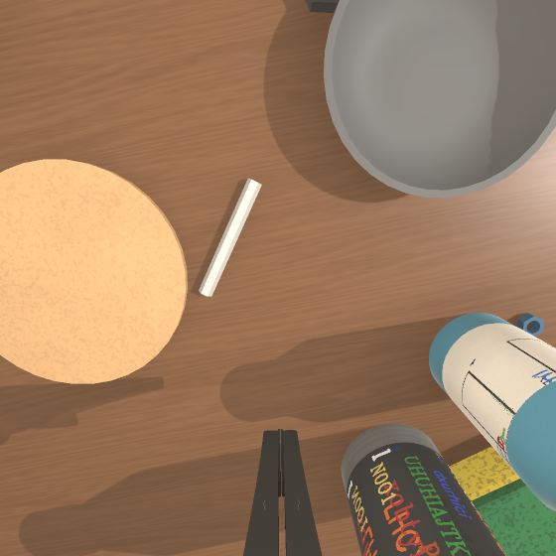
Measured along the approach axis, the fingertips are short of the spot at [95, 368] by 5 centimeters.
The nut seen at [534, 327] lies roughly 14 centimeters from the fingertips.
To center the bottle seen at [503, 392] on the tool axis, the gripper moves 8 centimeters to the right and 1 centimeter up.
The along-axis distance from the fingertips to the coaster seen at [84, 273] works out to 5 centimeters.
